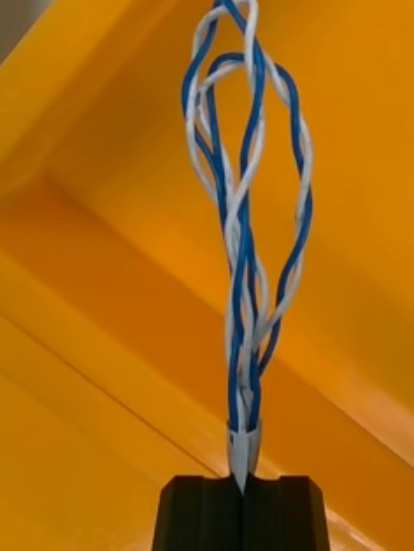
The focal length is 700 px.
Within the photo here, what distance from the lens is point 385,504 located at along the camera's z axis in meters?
0.262

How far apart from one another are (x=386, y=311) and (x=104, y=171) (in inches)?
4.88

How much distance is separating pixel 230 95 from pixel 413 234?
0.089 meters

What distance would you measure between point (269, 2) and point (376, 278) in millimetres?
114

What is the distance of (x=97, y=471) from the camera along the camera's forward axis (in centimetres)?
30.7

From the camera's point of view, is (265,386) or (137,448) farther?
(265,386)

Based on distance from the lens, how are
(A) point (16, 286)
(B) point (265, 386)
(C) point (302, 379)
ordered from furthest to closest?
(C) point (302, 379) > (B) point (265, 386) > (A) point (16, 286)

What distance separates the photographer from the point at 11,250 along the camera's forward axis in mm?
211

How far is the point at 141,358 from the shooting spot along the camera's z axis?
8.61 inches

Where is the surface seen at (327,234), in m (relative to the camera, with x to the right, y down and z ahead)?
(0.047, -0.016, 0.268)

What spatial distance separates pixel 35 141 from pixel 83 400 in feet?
0.265

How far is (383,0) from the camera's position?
0.237 m

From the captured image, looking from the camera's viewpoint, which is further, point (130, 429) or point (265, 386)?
point (265, 386)

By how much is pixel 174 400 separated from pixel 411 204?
0.117 meters

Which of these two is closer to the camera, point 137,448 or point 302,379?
point 137,448

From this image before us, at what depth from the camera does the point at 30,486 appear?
1.017 ft

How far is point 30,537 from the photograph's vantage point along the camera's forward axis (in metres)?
0.318

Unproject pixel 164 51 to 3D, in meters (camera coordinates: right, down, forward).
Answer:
(-0.016, -0.082, 0.247)

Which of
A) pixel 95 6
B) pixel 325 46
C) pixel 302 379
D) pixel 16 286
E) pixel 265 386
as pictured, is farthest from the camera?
pixel 302 379

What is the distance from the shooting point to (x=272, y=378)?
27.4 cm

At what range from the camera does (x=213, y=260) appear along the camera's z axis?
274 mm

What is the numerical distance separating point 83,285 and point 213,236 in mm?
63

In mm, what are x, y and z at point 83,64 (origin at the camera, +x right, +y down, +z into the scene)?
(-34, -58, 187)
